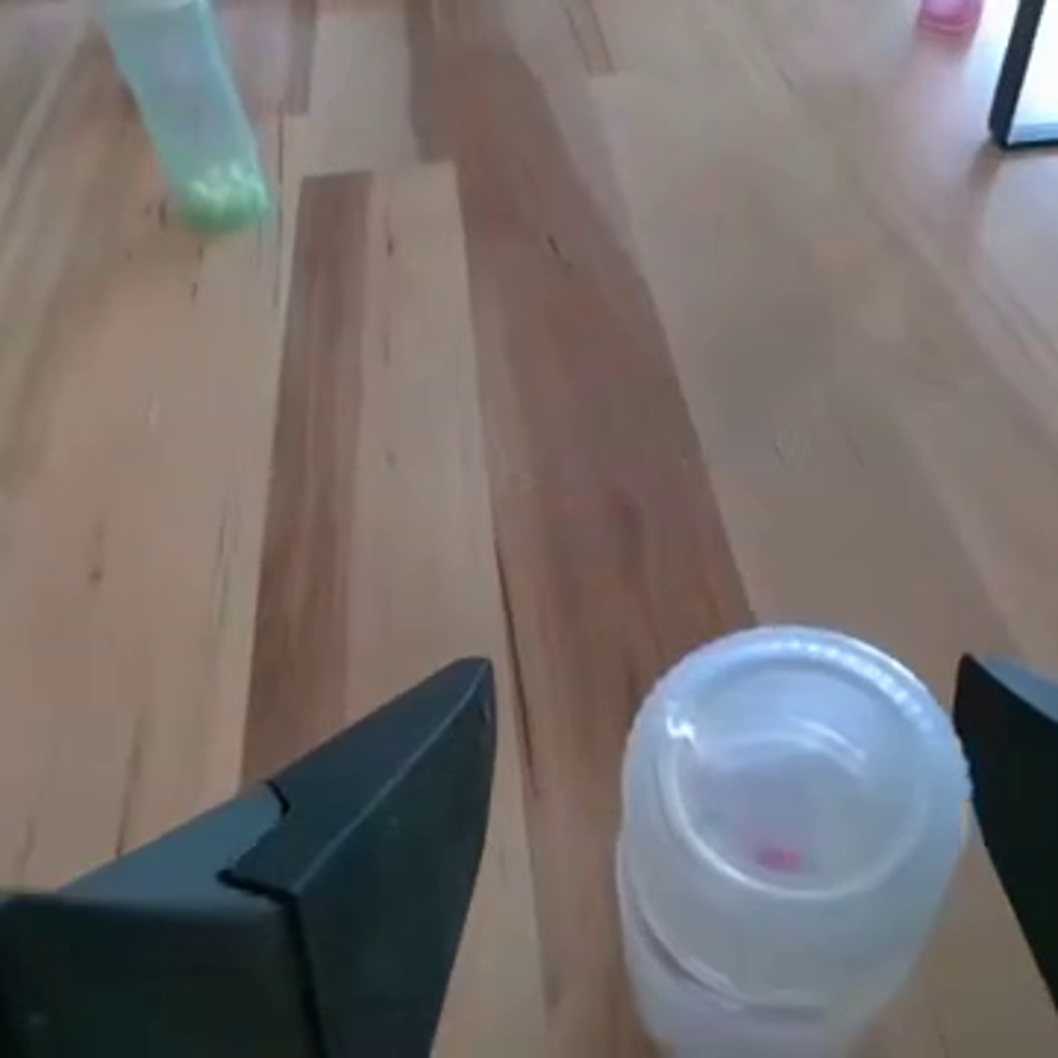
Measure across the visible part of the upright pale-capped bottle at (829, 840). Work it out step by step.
Physical span ≈ 3.3 cm
Edge pixels: (618, 840), (965, 840)
Span in pixels = 965 - 618 = 347 px
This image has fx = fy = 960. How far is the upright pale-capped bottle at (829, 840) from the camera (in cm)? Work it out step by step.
Depth = focal length × physical span / span in pixels = 960 × 3.3 / 347 = 9.1 cm
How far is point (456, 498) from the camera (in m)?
0.19
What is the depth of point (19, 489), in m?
0.19
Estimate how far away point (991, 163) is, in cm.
27.3
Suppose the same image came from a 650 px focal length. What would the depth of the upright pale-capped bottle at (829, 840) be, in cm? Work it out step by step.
Depth = focal length × physical span / span in pixels = 650 × 3.3 / 347 = 6.2 cm
